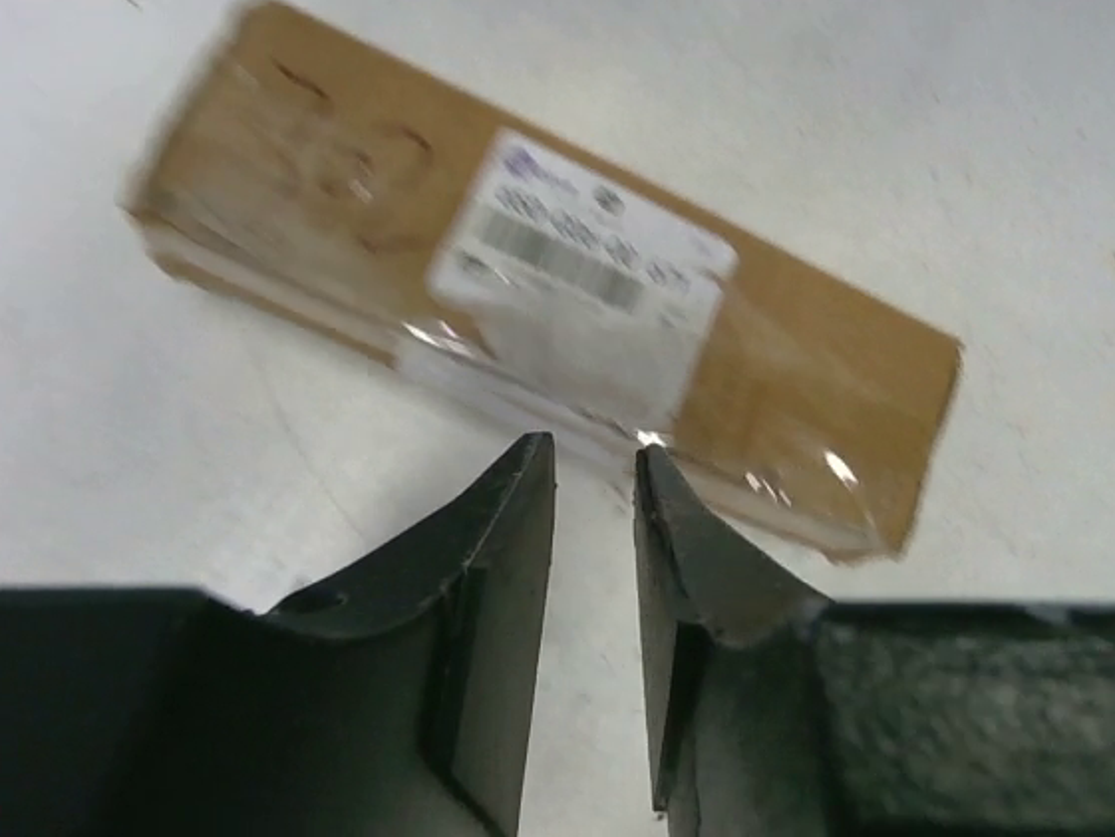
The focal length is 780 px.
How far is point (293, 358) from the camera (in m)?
0.259
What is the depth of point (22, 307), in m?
0.241
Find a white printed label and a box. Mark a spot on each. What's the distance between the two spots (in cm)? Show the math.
White printed label: at (593, 289), depth ~ 20.7 cm
Box: at (328, 185), depth ~ 19.7 cm
Gap across the image ~ 7.1 cm
Depth gap = 20.7 - 19.7 = 1.0 cm
Distance = sqrt(gap across the image**2 + depth gap**2) = sqrt(7.1**2 + 1.0**2) = 7.2 cm
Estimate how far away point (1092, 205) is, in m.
0.358
